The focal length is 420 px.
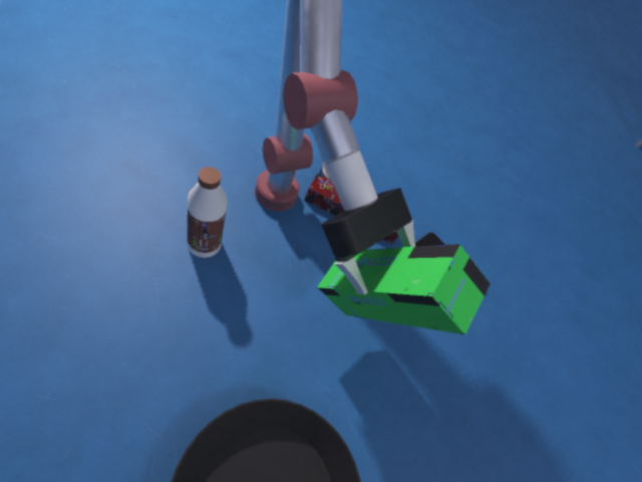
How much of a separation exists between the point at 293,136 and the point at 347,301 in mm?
282

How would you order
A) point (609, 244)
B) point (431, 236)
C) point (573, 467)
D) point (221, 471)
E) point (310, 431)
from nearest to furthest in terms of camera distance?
point (221, 471) → point (310, 431) → point (573, 467) → point (431, 236) → point (609, 244)

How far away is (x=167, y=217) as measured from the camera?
724mm

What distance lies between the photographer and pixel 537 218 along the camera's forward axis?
0.993m

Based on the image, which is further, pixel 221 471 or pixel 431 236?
pixel 431 236

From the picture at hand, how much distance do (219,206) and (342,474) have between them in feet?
1.330

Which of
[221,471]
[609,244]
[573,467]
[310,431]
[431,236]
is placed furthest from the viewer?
[609,244]

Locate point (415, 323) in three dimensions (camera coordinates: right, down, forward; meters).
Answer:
(0.114, 0.099, 0.502)

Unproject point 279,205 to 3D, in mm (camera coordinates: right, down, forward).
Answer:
(-77, -66, 776)

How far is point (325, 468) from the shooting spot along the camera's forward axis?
57.6 centimetres

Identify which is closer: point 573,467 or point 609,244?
point 573,467

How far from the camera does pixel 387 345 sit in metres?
0.706

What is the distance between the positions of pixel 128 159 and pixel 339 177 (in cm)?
46.9

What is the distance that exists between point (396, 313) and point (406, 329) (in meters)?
0.238

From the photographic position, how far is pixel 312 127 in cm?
48.9

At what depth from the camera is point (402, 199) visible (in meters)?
0.526

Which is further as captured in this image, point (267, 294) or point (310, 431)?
point (267, 294)

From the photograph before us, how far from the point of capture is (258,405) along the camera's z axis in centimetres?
56.2

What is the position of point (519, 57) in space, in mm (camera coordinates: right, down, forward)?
(675, -624, 1425)

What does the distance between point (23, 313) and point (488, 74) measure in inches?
52.46

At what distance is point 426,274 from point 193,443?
1.148 ft

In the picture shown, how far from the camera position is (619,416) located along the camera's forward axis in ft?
2.481

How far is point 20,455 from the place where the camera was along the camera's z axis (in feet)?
1.633
